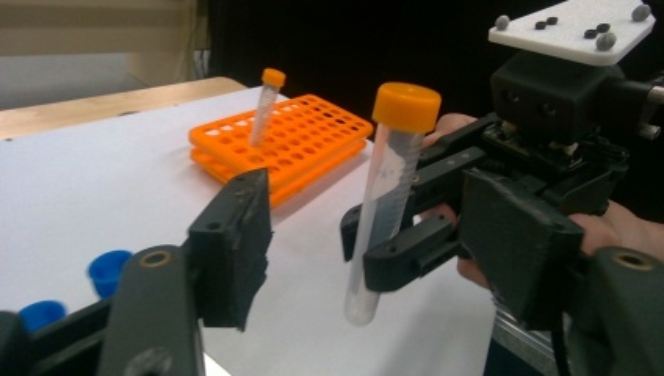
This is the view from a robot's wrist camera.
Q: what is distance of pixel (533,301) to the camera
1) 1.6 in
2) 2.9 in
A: 2
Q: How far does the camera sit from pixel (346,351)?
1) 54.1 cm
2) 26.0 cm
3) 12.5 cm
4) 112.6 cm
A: 2
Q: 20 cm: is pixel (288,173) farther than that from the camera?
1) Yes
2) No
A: 1
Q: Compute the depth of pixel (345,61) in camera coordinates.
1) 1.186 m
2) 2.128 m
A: 1
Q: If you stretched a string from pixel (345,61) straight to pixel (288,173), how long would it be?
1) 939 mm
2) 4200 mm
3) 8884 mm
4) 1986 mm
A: 1
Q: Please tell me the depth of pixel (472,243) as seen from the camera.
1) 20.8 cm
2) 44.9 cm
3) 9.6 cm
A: 3
